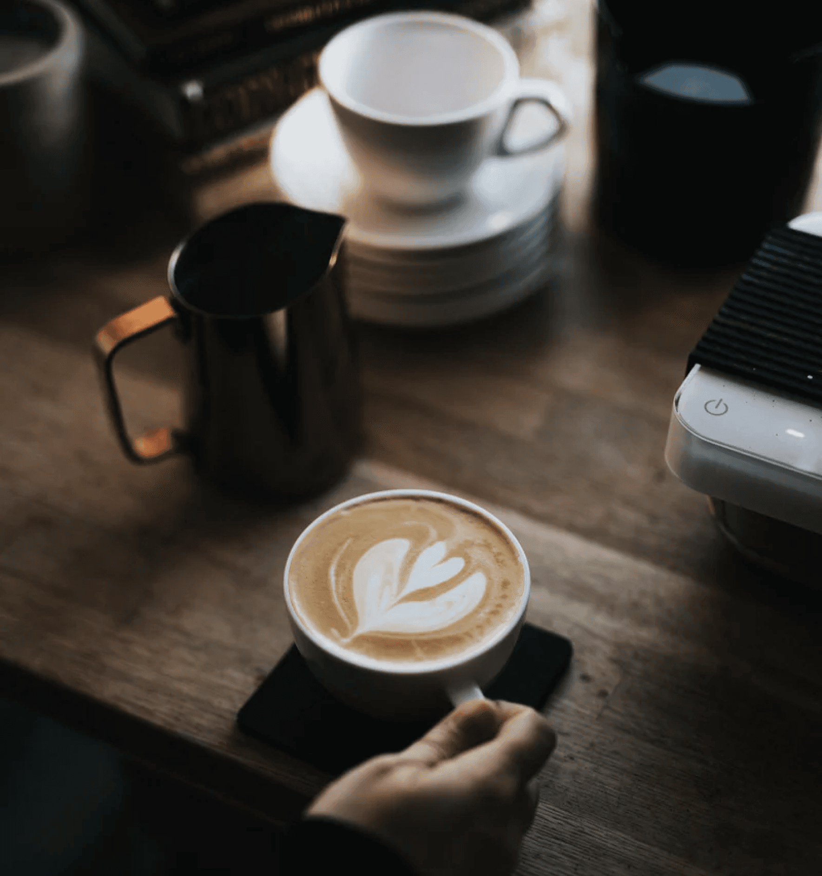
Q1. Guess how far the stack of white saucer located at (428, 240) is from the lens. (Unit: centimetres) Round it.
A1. About 71 centimetres

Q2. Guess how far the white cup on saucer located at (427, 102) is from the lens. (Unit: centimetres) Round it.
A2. About 77 centimetres

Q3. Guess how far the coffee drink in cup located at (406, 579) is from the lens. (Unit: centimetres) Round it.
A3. About 57 centimetres

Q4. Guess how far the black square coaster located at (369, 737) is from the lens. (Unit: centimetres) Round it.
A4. About 59 centimetres

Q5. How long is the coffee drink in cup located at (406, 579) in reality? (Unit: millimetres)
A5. About 89 millimetres

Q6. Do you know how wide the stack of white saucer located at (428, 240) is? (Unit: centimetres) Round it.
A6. About 14 centimetres

